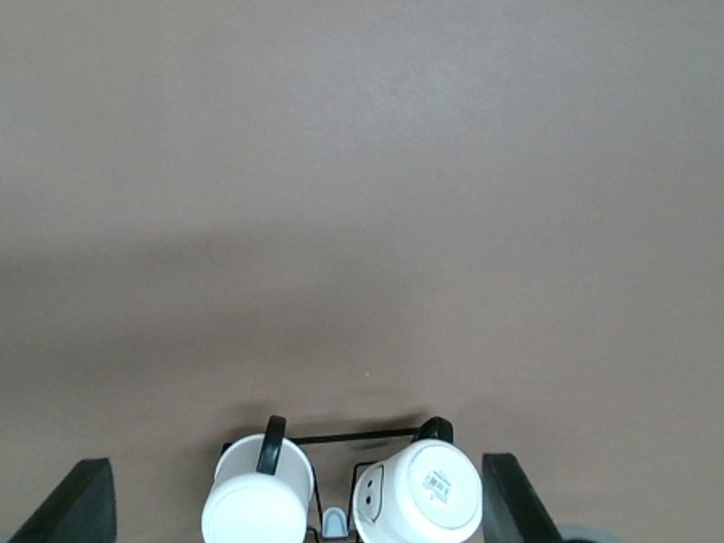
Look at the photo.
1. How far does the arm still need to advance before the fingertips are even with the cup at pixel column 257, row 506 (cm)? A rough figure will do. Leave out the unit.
33
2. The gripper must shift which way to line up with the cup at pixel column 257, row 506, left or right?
left
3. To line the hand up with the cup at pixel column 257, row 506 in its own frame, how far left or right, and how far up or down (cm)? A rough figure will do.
6 to the left, then 20 down
